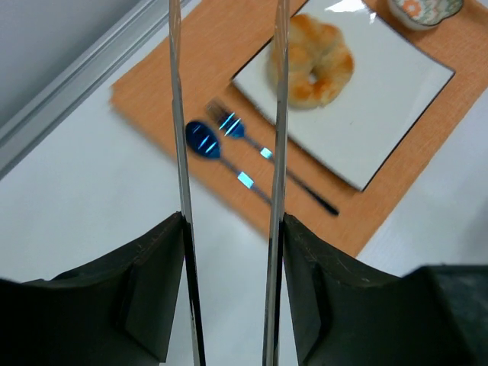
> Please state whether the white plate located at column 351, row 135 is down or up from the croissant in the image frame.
down
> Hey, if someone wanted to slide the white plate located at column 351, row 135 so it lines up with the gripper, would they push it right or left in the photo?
left
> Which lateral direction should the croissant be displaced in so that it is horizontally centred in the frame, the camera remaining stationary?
left
